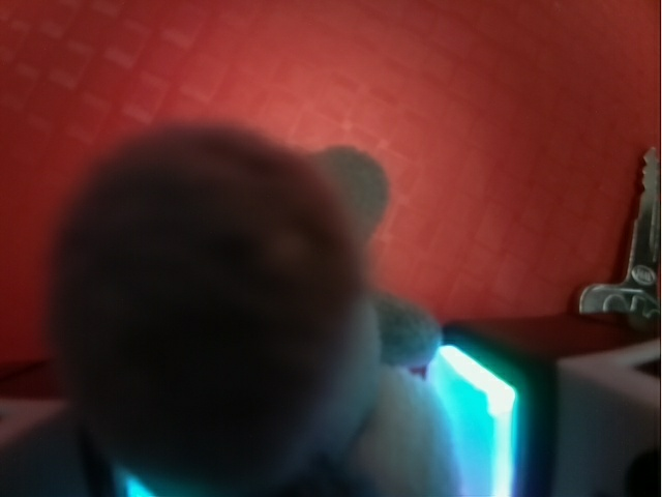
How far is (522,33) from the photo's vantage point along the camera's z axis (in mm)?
75

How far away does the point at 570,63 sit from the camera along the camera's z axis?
77 mm

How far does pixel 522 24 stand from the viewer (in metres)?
0.075

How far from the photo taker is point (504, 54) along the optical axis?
75 mm
